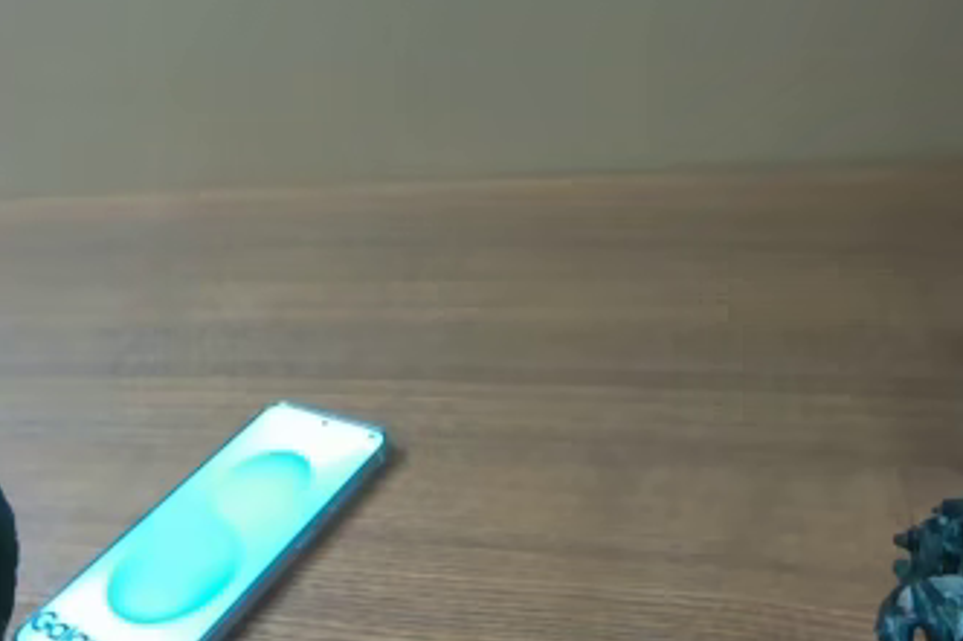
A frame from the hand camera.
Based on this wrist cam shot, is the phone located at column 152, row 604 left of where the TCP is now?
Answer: Yes.
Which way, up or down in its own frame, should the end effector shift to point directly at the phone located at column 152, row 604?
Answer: Down.
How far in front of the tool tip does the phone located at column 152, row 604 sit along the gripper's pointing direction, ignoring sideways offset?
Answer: Around 167 mm.
